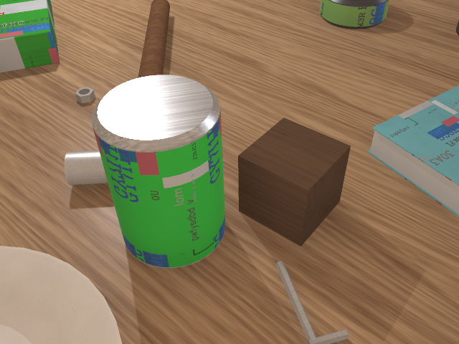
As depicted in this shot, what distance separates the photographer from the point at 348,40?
1.810 feet

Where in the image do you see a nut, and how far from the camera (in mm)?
(84, 94), 460 mm

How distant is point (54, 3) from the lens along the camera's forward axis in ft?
2.146

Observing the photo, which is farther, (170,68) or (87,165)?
(170,68)

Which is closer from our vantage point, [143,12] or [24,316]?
[24,316]

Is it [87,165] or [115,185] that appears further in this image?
[87,165]

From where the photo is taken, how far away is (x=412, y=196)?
0.357m

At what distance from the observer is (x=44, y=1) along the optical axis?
0.564 metres

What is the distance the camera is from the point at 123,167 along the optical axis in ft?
0.824

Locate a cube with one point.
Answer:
[292,179]

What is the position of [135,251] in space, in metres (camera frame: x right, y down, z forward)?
(-0.063, 0.053, 0.308)

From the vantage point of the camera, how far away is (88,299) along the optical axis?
10.75 inches

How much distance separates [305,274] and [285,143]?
9.0cm

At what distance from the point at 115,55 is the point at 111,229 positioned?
27.1 centimetres

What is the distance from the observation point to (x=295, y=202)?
0.300 m

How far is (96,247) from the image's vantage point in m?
0.327

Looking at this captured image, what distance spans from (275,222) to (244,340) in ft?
0.286

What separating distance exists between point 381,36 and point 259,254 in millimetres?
364

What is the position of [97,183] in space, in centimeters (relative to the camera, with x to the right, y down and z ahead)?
(-10.6, 0.9, 36.9)
